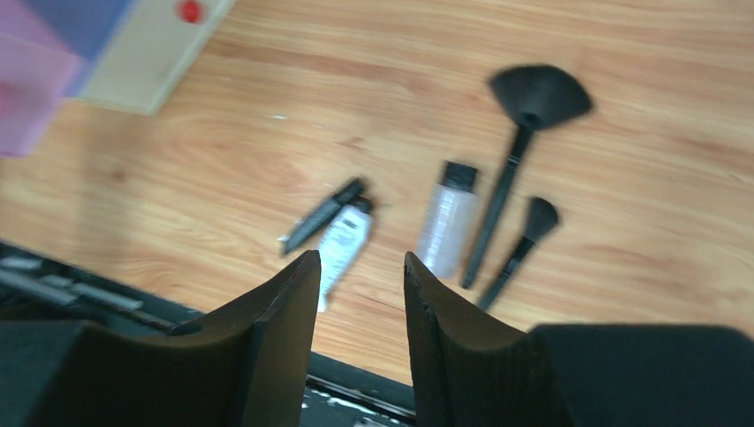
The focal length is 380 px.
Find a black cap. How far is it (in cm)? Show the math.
Location: (459, 177)
Opposite edges: (444, 173), (474, 180)
Apparent size = √((474 - 444)² + (180 - 173)²) = 31 px
True size ≈ 2.4 cm
Distance = focal length × true size / apparent size = 380 × 2.4 / 31 = 29.4 cm
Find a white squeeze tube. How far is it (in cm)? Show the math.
Location: (347, 233)
Opposite edges: (320, 242), (353, 261)
Apparent size = √((353 - 320)² + (261 - 242)²) = 38 px
True size ≈ 3.3 cm
Distance = focal length × true size / apparent size = 380 × 3.3 / 38 = 33.0 cm
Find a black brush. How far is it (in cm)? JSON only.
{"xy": [542, 97], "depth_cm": 29.5}
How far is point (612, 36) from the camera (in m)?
0.290
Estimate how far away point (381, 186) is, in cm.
34.1
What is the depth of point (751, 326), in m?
0.282
